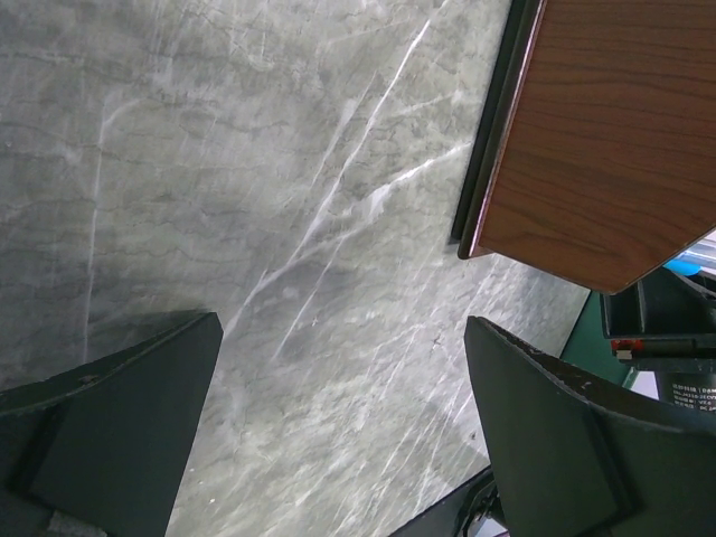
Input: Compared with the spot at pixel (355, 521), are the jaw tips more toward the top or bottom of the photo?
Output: Top.
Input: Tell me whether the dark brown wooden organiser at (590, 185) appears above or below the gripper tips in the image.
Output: Above.
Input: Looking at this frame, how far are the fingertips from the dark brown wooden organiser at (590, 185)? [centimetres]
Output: 13.2 centimetres.
